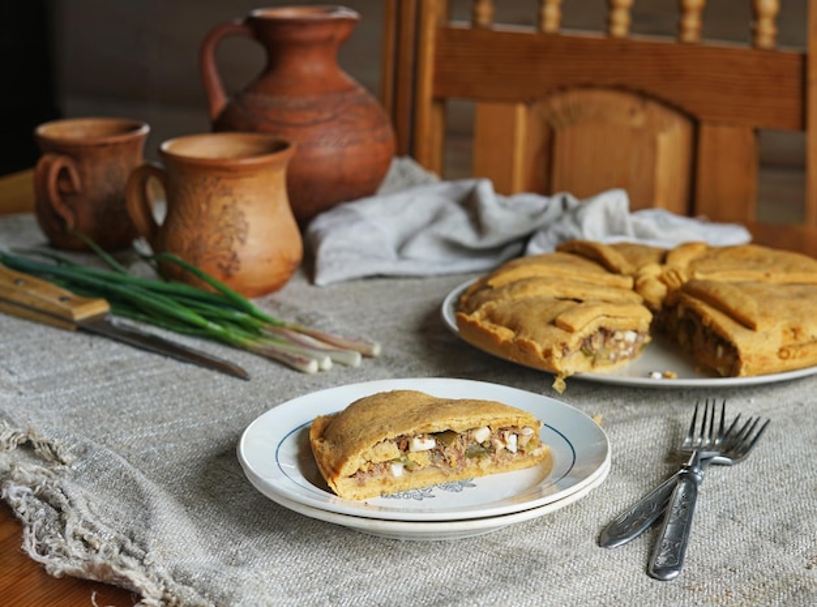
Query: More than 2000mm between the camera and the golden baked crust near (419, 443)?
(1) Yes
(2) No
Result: 2
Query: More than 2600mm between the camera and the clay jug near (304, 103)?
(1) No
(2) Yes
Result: 1
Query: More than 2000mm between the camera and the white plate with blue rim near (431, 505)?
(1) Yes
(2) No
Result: 2
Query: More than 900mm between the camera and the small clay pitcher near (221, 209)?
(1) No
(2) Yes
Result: 2
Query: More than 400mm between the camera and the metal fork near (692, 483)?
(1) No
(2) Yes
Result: 2
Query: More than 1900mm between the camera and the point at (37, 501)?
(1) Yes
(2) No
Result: 2
